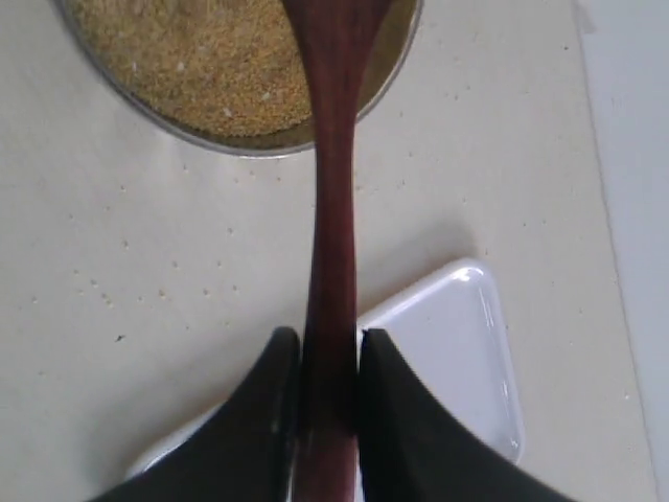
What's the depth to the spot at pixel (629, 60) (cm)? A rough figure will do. 34 cm
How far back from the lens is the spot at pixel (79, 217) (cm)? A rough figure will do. 22 cm
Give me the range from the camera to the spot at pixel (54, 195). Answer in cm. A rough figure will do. 22 cm
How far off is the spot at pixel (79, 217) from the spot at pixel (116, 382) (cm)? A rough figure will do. 8 cm
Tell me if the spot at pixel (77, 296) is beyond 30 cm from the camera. nope
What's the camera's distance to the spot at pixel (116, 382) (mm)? 248 mm
